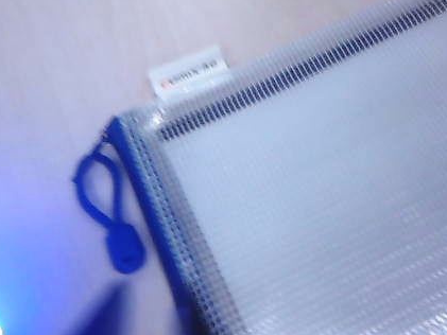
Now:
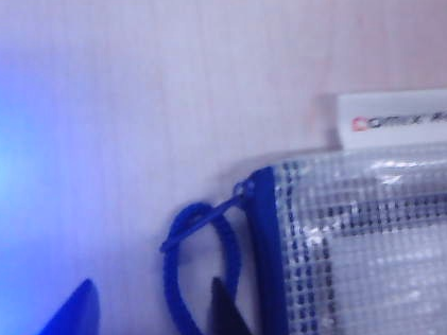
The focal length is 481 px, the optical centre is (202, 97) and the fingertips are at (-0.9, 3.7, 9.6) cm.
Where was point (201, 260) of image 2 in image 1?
[98, 184]
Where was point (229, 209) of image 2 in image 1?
[102, 146]
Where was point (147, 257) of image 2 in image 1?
[68, 191]
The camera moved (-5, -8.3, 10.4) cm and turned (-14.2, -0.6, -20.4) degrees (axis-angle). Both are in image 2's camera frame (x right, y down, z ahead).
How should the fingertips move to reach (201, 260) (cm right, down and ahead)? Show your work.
In image 1: (98, 184)
Lens distortion: small
Without the rotation = (98, 184) rotated by (14.2, 0.6, 20.4) degrees = (101, 26)
Shift in y = 26 - 260 = -234 px
Pixels from centre = 26 - 97 = -71 px
Depth = (focal length · move down - pixels from centre · move ahead) / shift = (481 · (-8.3) - (-71) · 10.4) / (-234) = (-3992.3 - (-738.4)) / (-234) = -3253.9 / (-234) = 13.9 cm
Right of the camera = (x - centre x) · depth / focal length = (201 - 202) · 13.9 / 481 = 0.0 cm
Down from the camera = (y - centre y) · depth / focal length = (260 - 97) · 13.9 / 481 = 4.7 cm
Offset = (right, down, depth) - fingertips = (0.0, 4.7, 13.9) - (-0.9, 3.7, 9.6) = (0.9, 1.0, 4.3) cm
Would closing now pinch that exact spot? no
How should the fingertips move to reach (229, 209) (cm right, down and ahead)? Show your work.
In image 1: (102, 146)
Lens distortion: small
Without the rotation = (102, 146) rotated by (14.2, 0.6, 20.4) degrees = (116, -9)
Shift in y = -9 - 209 = -218 px
Pixels from centre = -9 - 97 = -106 px
Depth = (focal length · move down - pixels from centre · move ahead) / shift = (481 · (-8.3) - (-106) · 10.4) / (-218) = (-3992.3 - (-1102.4)) / (-218) = -2889.9 / (-218) = 13.3 cm
Right of the camera = (x - centre x) · depth / focal length = (229 - 202) · 13.3 / 481 = 0.7 cm
Down from the camera = (y - centre y) · depth / focal length = (209 - 97) · 13.3 / 481 = 3.1 cm
Offset = (right, down, depth) - fingertips = (0.7, 3.1, 13.3) - (-0.9, 3.7, 9.6) = (1.6, -0.6, 3.7) cm
Would closing now pinch that exact spot? no
